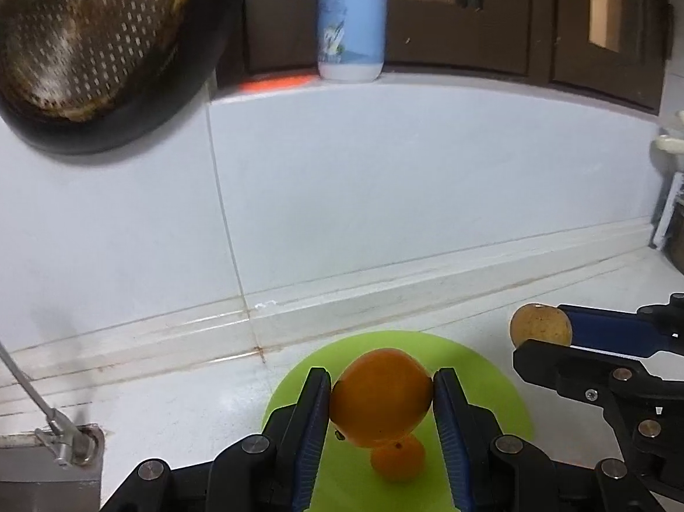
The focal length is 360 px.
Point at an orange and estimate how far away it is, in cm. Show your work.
Location: (380, 396)
Edges: (343, 435), (417, 361)
Apparent size = √((417 − 343)² + (435 − 361)²) = 105 px
True size ≈ 3.4 cm
Distance = focal length × true size / apparent size = 360 × 3.4 / 105 = 11.7 cm
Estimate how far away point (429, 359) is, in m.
0.333
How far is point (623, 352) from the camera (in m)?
0.128
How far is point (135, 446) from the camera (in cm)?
24.9
